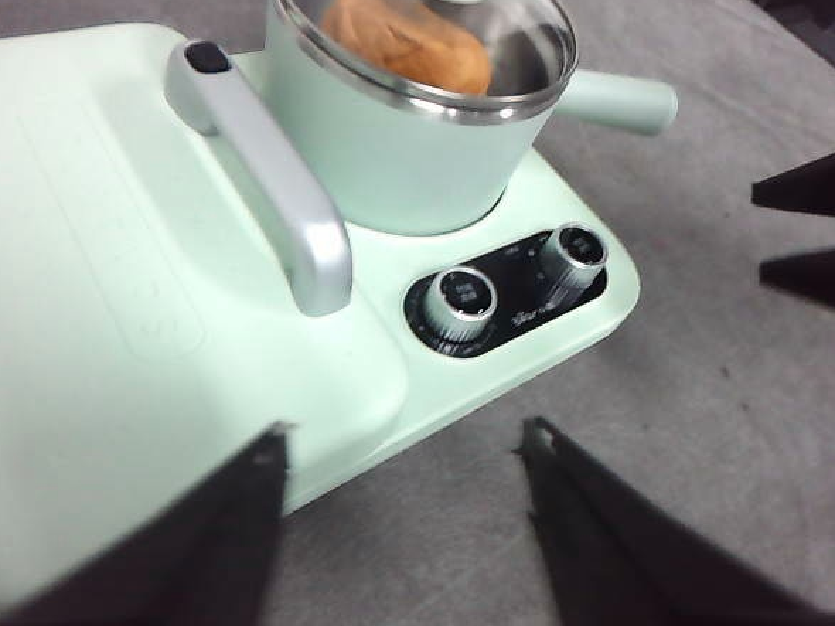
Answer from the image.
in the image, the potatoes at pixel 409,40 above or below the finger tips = above
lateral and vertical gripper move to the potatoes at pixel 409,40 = 0.0 centimeters to the left / 7.4 centimeters up
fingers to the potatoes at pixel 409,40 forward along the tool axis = 23.2 centimeters
